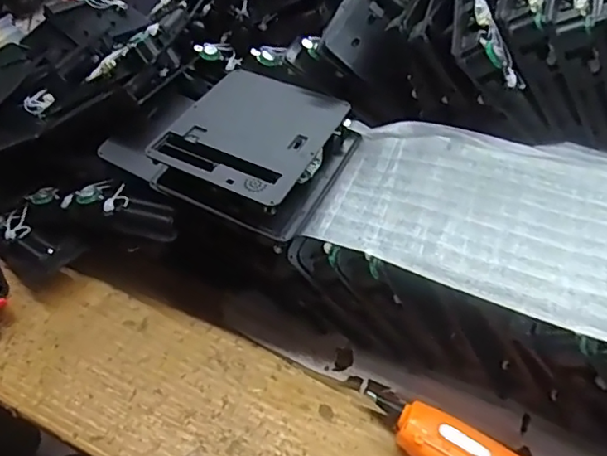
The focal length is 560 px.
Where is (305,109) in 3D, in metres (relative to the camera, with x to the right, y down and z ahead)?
(0.001, -0.097, 0.449)

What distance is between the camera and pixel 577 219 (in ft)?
1.195

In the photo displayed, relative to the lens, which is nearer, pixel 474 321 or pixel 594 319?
pixel 594 319

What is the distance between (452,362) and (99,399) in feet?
0.823

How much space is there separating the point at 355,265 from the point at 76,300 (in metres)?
0.241

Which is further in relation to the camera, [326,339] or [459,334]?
[326,339]

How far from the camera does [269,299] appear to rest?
48.1 cm

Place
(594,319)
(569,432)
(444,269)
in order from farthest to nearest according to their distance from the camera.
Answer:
(569,432), (444,269), (594,319)

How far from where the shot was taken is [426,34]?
1.373 ft

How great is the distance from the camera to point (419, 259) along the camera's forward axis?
1.192 ft

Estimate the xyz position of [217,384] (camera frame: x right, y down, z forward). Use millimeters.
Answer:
(-65, 115, 427)

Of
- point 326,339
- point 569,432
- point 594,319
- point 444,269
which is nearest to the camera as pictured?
point 594,319

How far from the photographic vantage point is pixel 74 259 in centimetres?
45.4

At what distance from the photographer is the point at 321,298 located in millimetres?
413

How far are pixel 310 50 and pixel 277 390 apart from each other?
27.4cm

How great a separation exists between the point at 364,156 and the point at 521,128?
4.74 inches

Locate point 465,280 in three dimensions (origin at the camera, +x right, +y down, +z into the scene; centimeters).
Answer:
(9.5, 3.0, 35.0)

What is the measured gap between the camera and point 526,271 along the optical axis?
1.142ft

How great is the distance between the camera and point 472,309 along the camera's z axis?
1.217 ft

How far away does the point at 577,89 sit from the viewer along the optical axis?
1.364ft

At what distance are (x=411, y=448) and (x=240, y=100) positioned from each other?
28.3 cm

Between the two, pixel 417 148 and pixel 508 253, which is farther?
pixel 417 148

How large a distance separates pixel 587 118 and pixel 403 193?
0.149 metres
